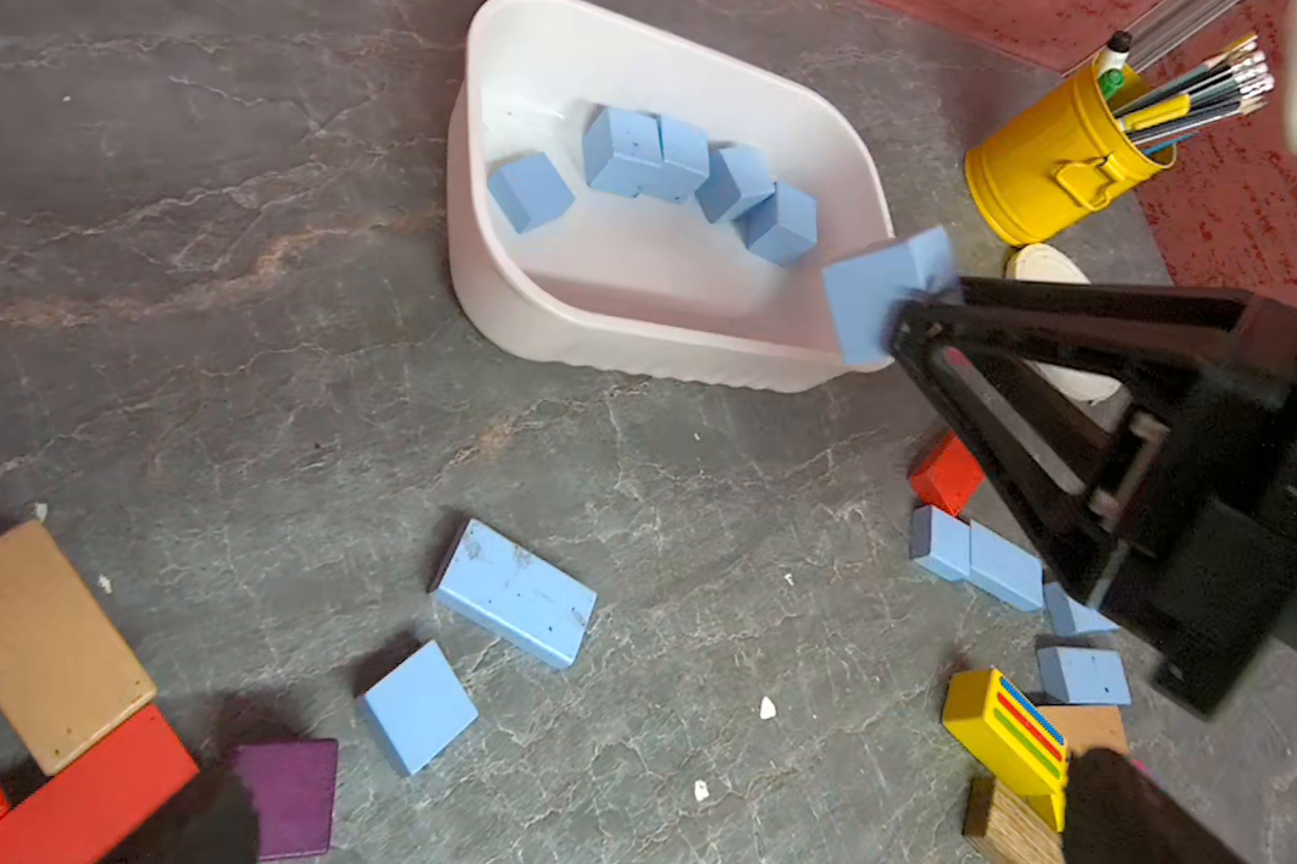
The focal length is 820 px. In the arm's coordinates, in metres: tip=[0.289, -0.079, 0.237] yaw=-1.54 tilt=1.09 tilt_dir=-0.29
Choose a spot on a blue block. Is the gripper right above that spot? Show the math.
Blue block: pixel (503, 587)
Where the gripper would land: (311, 830)
Gap right in the image ≈ 0.058 m
Gap up in the image ≈ 0.076 m
Image right, in the arm's axes = (cos(yaw), sin(yaw)) = (cos(-1.54), sin(-1.54)) = (0.031, -1.000)
Image up, in the arm's axes = (-sin(yaw), cos(yaw)) = (1.000, 0.031)
Move = gap right · image right + gap up · image up = 0.058 · (0.031, -1.000) + 0.076 · (1.000, 0.031) = (0.078, -0.056) m
Target = tip + move = (0.289, -0.079) + (0.078, -0.056) = (0.367, -0.135) m
Length of the move = √(0.078² + (-0.056)²) = 0.096 m
Lined up (within 0.02 m)? 0.096 ≥ 0.02, so no
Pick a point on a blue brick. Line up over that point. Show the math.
Blue brick: pixel (738, 186)
Where the gripper would land: (311, 830)
Gap right in the image ≈ 0.166 m
Gap up in the image ≈ 0.290 m
Image right, in the arm's axes = (cos(yaw), sin(yaw)) = (cos(-1.54), sin(-1.54)) = (0.031, -1.000)
Image up, in the arm's axes = (-sin(yaw), cos(yaw)) = (1.000, 0.031)
Move = gap right · image right + gap up · image up = 0.166 · (0.031, -1.000) + 0.290 · (1.000, 0.031) = (0.295, -0.157) m
Target = tip + move = (0.289, -0.079) + (0.295, -0.157) = (0.584, -0.236) m
Length of the move = √(0.295² + (-0.157)²) = 0.334 m
Lined up before the move (within 0.02 m)? 0.334 ≥ 0.02, so no
